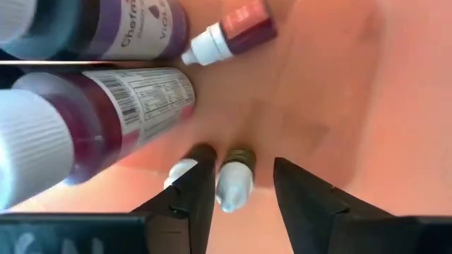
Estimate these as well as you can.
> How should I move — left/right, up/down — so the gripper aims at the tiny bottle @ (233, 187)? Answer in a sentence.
You'd go 7 millimetres left and 9 millimetres down.
